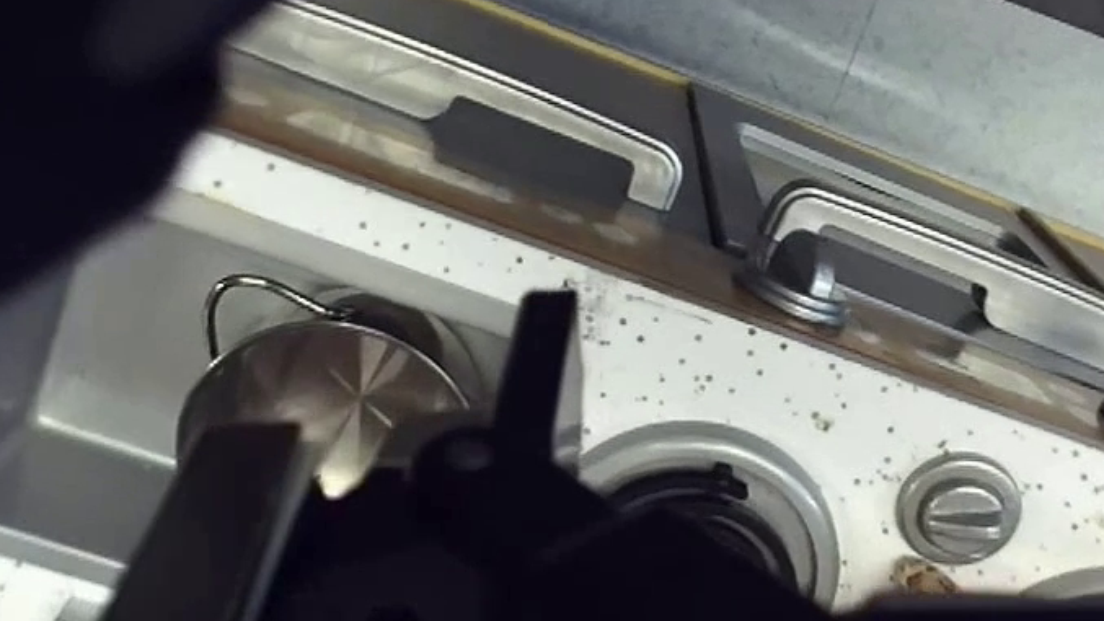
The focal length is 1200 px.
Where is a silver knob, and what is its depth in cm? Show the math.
Pixel: (961, 497)
Endpoints: (897, 509), (1021, 509)
Size in pixels = 1021 − 897 = 124 px
Physical size ≈ 5.4 cm
Distance = focal length × physical size / size in pixels = 1200 × 5.4 / 124 = 52.3 cm
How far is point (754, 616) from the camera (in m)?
0.085
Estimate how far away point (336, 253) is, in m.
0.487
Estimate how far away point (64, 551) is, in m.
0.515
